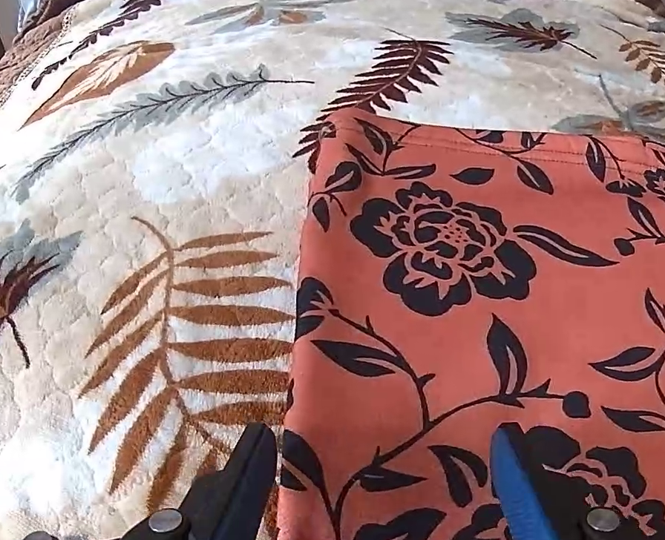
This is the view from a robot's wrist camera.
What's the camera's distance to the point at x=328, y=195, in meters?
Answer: 0.205 meters.
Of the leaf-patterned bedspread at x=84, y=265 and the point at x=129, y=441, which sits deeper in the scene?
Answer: The leaf-patterned bedspread at x=84, y=265.
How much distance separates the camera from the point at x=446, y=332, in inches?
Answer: 6.4 inches.
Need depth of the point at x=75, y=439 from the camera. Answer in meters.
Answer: 0.162 meters.
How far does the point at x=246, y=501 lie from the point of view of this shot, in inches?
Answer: 3.4 inches.
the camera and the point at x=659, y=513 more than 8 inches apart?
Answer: No.
